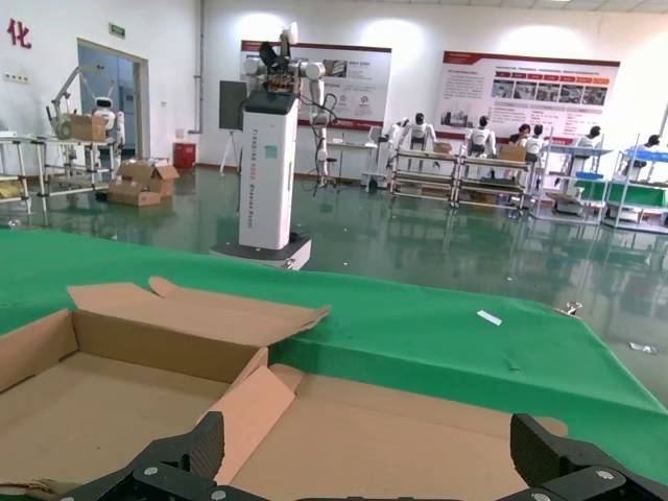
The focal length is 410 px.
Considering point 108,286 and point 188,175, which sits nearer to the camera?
point 108,286

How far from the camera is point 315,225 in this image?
14.576ft

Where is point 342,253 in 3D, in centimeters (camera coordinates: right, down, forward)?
(5.8, 0.2, 362.6)

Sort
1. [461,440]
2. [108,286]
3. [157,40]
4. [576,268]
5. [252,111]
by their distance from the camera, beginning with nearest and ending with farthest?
[461,440]
[108,286]
[252,111]
[576,268]
[157,40]

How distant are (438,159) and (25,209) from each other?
509.9 cm

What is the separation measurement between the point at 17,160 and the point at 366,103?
15.321 feet

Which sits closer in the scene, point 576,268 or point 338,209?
point 576,268

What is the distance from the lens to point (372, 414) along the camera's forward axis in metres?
0.423

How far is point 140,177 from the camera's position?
490.4 centimetres

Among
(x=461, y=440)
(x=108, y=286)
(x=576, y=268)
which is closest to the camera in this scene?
(x=461, y=440)

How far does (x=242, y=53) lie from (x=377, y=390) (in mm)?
7133

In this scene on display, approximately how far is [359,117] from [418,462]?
21.627 feet

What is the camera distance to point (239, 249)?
2.575m

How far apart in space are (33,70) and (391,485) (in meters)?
6.016

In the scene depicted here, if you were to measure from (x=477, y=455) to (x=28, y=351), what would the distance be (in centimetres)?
46.7

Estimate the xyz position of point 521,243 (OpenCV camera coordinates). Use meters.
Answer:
(1.999, -0.100, 4.403)

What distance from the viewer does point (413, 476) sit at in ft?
1.114

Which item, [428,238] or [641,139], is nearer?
[428,238]

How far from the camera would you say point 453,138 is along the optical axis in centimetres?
632.9

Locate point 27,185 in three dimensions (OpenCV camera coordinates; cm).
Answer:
(-346.6, -76.0, 453.9)

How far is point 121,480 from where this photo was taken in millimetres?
105

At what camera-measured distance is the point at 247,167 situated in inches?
98.19

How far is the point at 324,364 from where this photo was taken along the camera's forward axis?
50.8cm
